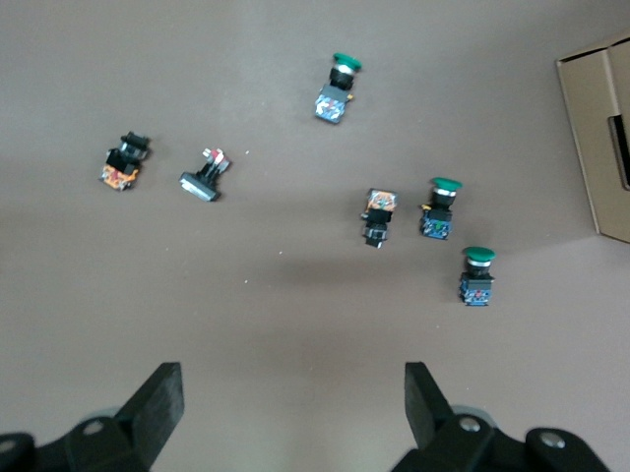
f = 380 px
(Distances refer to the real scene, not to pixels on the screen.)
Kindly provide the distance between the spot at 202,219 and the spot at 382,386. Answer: 37.0 cm
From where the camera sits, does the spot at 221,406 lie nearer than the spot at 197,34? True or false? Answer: False
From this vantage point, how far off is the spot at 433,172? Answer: 50.5 cm
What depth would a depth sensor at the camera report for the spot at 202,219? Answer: 53.0 cm
